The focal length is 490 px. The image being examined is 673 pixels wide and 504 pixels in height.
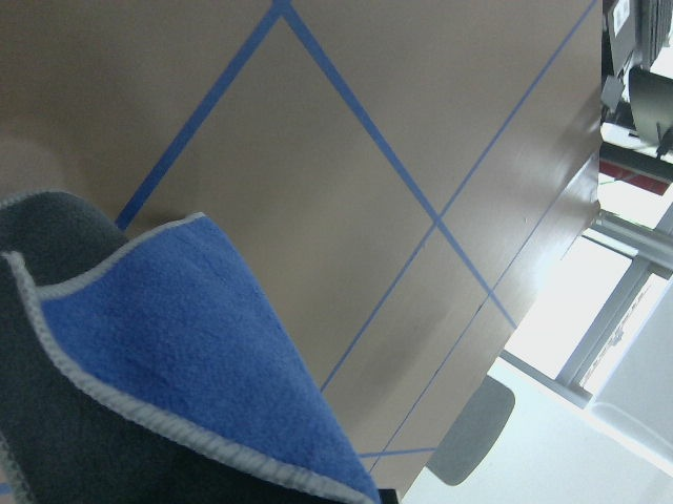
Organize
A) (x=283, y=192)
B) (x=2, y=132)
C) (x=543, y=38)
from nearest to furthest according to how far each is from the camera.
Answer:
1. (x=2, y=132)
2. (x=283, y=192)
3. (x=543, y=38)

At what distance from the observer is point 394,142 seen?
497mm

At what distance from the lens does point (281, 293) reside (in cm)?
48.3

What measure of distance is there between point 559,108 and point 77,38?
28.50 inches

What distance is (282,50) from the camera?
345 mm

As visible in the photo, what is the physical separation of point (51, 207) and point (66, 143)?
40 mm

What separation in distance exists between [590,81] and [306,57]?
0.65 meters

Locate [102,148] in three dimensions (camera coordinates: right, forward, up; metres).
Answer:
(-0.138, 0.287, 0.063)

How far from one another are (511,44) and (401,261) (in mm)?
290

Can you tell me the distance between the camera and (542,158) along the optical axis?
2.703 ft

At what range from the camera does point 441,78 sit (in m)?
0.50

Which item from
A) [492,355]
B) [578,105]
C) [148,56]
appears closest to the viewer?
[148,56]

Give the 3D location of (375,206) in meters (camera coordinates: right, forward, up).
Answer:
(0.042, 0.530, 0.053)

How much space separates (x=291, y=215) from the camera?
438 mm

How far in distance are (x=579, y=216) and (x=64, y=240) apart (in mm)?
1238

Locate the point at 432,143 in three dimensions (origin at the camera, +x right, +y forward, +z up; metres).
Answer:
(0.108, 0.551, 0.126)

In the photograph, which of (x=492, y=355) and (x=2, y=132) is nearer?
(x=2, y=132)

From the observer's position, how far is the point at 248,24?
1.037 ft

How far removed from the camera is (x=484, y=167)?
0.68 m

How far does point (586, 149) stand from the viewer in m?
0.98

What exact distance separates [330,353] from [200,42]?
416mm

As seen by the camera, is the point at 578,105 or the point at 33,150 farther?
the point at 578,105
